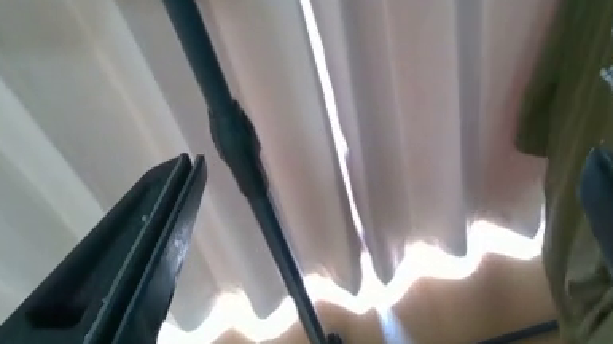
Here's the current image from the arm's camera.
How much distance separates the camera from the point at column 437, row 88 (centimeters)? 73.6
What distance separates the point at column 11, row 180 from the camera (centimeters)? 74.0
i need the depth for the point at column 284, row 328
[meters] 1.146
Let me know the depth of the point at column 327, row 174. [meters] 0.810
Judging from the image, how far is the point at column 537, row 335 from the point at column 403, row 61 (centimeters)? 69.3
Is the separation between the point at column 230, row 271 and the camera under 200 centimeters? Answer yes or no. yes
